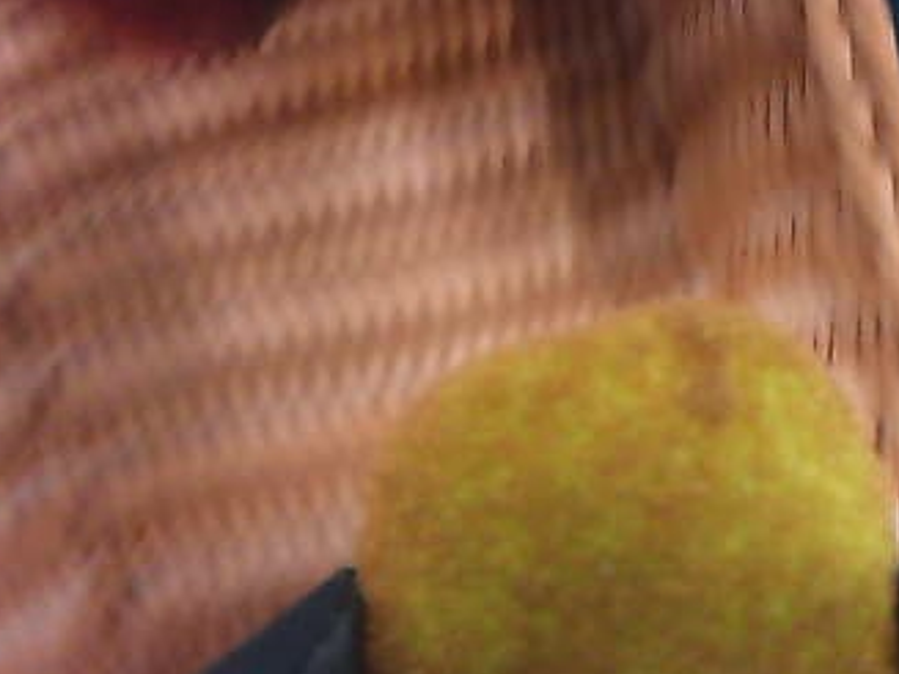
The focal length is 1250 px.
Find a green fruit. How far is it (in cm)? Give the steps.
Location: (630, 548)
Edge pixels: (370, 636), (895, 629)
Size in the image = √((895 − 370)² + (636 − 629)²) = 525 px
Actual size ≈ 4.7 cm
Distance from the camera = focal length × actual size / size in the image = 1250 × 4.7 / 525 = 11.2 cm
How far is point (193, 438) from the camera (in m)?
0.248
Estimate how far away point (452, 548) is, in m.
0.108
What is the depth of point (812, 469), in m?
0.111
